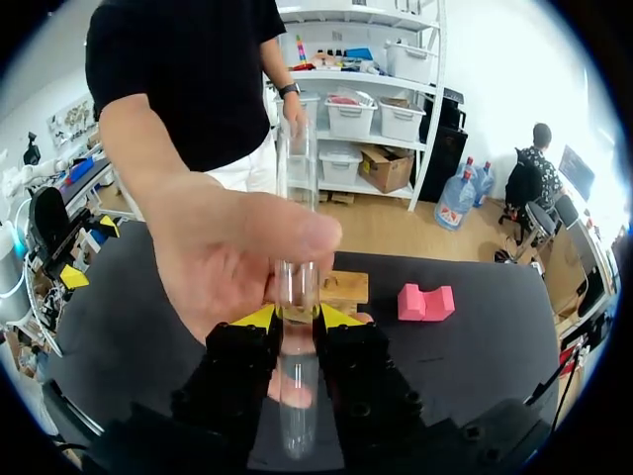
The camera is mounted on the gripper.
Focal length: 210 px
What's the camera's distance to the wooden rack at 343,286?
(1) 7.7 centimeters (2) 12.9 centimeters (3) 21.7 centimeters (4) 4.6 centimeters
3
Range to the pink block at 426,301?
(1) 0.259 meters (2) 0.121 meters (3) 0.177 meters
1
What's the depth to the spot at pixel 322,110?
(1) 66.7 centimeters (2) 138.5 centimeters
2
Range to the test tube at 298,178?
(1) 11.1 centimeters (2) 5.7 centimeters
1
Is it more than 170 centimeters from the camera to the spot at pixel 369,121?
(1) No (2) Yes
1
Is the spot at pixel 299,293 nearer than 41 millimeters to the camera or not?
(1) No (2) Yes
1
